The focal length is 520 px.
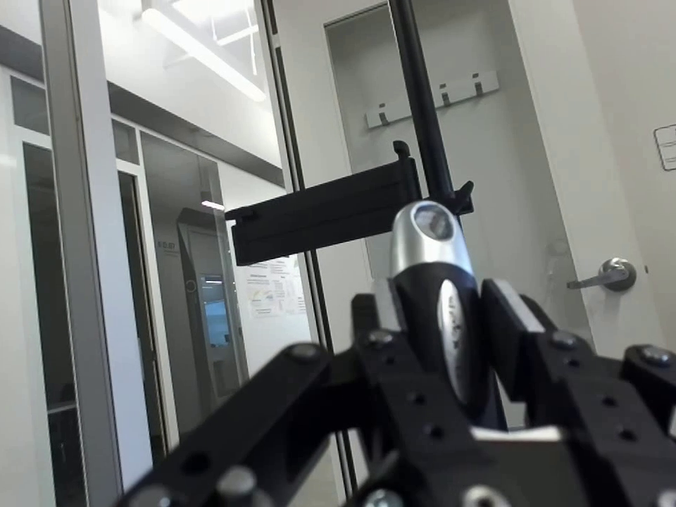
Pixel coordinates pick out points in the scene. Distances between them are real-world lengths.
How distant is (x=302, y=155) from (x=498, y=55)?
0.70m

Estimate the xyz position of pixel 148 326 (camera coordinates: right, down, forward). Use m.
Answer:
(-1.078, 0.416, 2.958)

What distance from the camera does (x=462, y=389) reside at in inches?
5.69

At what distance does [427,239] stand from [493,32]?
1697 mm

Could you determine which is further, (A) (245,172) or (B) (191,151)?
(A) (245,172)

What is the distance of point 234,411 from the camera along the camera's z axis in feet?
0.33

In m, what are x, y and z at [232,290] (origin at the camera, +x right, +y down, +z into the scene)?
(-0.780, 0.274, 3.837)

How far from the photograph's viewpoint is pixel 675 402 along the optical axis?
11.2 centimetres

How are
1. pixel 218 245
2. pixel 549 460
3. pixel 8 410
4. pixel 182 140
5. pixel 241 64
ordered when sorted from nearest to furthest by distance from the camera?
1. pixel 549 460
2. pixel 8 410
3. pixel 241 64
4. pixel 182 140
5. pixel 218 245

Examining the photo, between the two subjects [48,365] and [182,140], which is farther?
[182,140]

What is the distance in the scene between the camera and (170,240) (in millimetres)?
3215

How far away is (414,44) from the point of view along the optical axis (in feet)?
1.91

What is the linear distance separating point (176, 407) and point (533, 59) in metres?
2.68

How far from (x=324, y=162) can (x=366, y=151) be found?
6.78 inches

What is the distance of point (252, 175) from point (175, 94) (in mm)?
1133

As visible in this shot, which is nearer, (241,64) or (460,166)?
(460,166)

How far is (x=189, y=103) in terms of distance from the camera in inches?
121.33

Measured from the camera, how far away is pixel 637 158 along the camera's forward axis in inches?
61.68

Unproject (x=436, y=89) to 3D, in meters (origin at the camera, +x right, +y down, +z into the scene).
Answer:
(0.325, -0.542, 1.699)

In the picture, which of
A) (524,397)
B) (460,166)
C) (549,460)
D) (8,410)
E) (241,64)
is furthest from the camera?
(241,64)

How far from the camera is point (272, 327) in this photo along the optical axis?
4.15 meters

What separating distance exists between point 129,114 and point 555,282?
2371 millimetres

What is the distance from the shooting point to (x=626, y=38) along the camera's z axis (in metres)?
1.59
